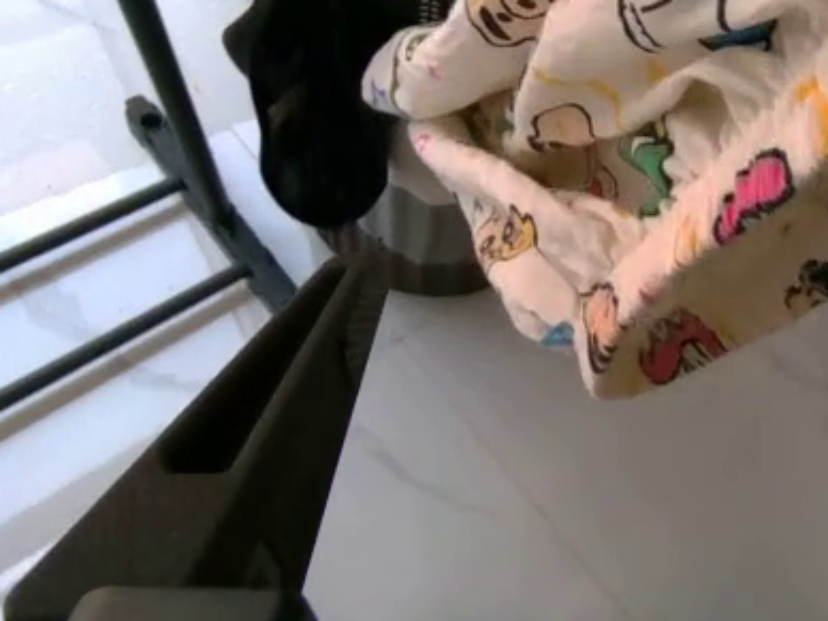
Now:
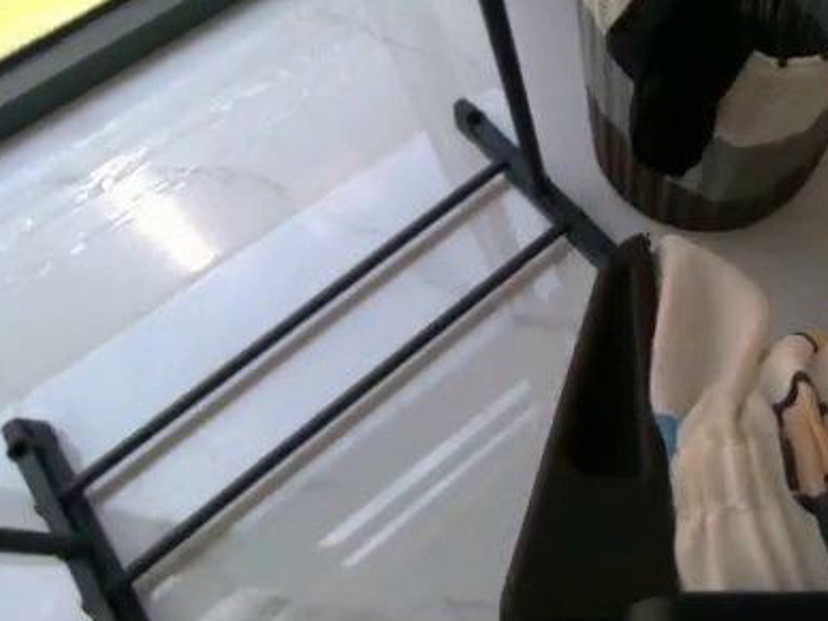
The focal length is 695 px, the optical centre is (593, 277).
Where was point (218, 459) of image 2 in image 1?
out of view
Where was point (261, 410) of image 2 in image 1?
out of view
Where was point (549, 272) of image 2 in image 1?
[214, 324]
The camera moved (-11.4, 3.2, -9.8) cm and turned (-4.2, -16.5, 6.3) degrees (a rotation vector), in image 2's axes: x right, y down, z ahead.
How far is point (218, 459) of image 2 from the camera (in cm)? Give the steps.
In image 1: out of view, so can't triangulate
Depth by eye ≈ 83.6 cm
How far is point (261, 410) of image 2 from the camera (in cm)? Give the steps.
In image 1: out of view, so can't triangulate
Depth by eye ≈ 85.9 cm
